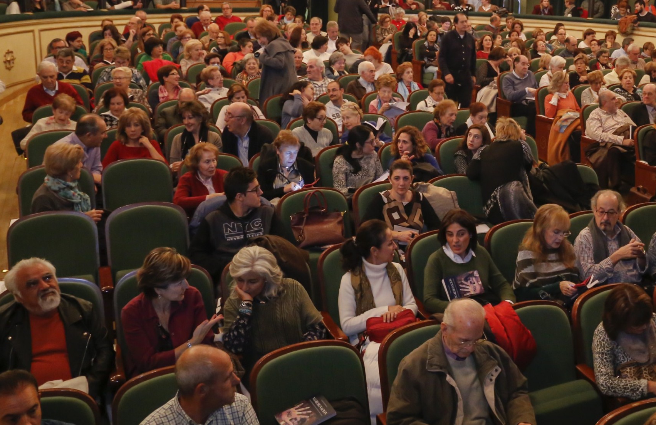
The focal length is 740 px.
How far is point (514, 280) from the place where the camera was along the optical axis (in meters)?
3.91

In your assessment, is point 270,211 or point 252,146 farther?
point 252,146

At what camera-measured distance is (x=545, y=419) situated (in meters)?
2.93

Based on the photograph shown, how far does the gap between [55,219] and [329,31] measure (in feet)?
21.0

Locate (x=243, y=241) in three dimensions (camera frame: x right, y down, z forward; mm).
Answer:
(-451, 154, 3951)

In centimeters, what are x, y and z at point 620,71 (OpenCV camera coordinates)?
(342, -165, 863)

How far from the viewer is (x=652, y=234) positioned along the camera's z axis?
4.38 meters

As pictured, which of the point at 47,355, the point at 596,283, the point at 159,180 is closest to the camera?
the point at 47,355

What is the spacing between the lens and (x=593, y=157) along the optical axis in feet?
22.0

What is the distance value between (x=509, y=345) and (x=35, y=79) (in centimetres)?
1019

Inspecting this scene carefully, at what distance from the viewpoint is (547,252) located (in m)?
3.80

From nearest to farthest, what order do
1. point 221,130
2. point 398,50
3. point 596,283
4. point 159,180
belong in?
1. point 596,283
2. point 159,180
3. point 221,130
4. point 398,50

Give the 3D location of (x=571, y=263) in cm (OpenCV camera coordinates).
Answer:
(125, 26, 380)

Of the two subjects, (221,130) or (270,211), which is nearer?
(270,211)

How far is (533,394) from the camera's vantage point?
3063 mm

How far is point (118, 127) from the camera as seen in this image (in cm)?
503

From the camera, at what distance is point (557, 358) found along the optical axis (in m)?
3.20

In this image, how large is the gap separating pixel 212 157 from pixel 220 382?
233cm

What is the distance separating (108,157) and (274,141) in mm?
1138

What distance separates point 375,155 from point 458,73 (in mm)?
3890

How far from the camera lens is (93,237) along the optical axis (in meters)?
3.89

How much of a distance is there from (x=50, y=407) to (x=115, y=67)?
5.39 metres

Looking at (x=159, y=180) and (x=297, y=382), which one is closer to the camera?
(x=297, y=382)
